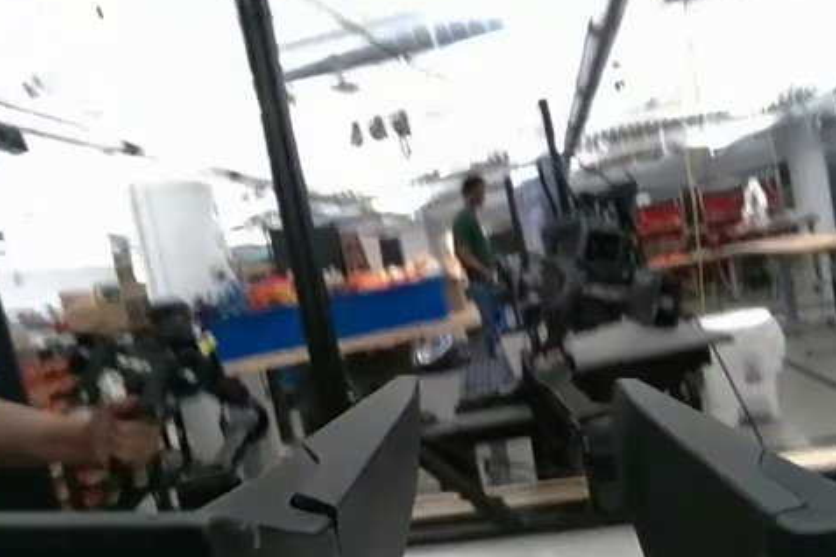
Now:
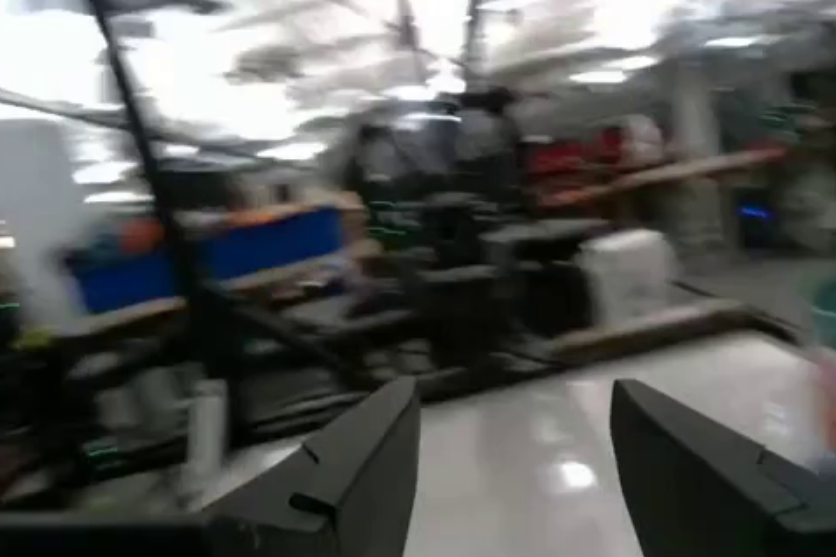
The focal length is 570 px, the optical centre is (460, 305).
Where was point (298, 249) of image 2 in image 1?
[405, 315]
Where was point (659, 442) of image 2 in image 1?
on the gripper
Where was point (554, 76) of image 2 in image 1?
[662, 140]
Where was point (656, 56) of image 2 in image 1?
[768, 121]
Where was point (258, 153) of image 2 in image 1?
[369, 207]
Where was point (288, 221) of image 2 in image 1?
[403, 291]
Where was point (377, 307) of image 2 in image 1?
[487, 401]
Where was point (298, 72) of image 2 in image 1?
[414, 132]
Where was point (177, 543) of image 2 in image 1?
on the gripper
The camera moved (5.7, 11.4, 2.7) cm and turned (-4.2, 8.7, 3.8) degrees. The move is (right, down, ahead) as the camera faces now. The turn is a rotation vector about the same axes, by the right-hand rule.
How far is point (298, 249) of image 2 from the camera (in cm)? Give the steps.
Same point in image 1: (405, 315)
Lens distortion: small
Corrected for the turn = (405, 315) rotated by (4.2, -8.7, -3.8) degrees = (315, 279)
Disparity in y = 279 − 249 = 30 px
Pixels from centre = 279 − 305 = -26 px
Depth = (focal length × move down − pixels from centre × move ahead) ÷ disparity = (570 × 11.4 − (-26) × 2.7) ÷ 30 = (6498 − (-70.2)) ÷ 30 = 6568.2 ÷ 30 = 218.9 cm
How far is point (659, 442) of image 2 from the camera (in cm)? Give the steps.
Same point in image 1: it moves with the camera, so can't triangulate
Depth ≈ 8.3 cm
